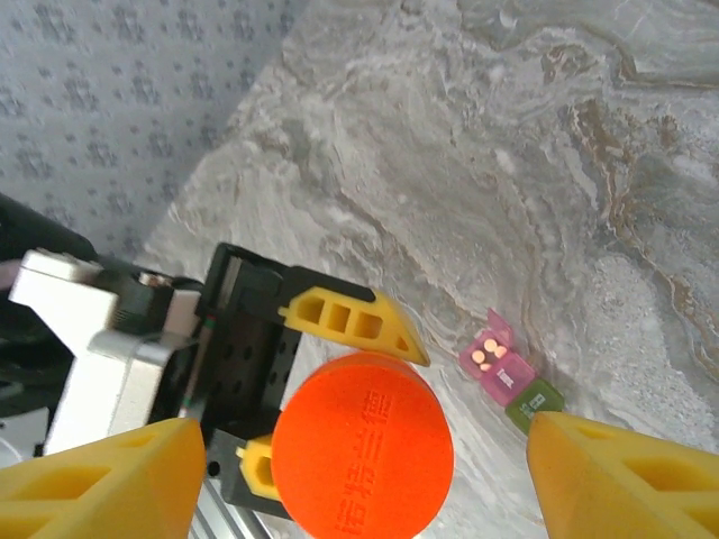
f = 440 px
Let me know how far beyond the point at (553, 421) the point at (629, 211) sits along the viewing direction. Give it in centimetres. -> 29.0 centimetres
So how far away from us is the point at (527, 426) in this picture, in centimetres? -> 34.1 centimetres
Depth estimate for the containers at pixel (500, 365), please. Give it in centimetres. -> 36.6 centimetres
